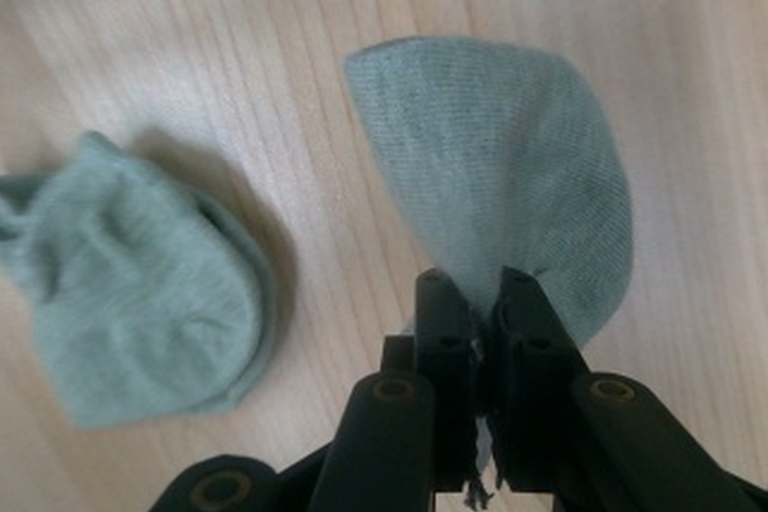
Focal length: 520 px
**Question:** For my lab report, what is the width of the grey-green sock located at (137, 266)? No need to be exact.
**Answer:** 62 mm

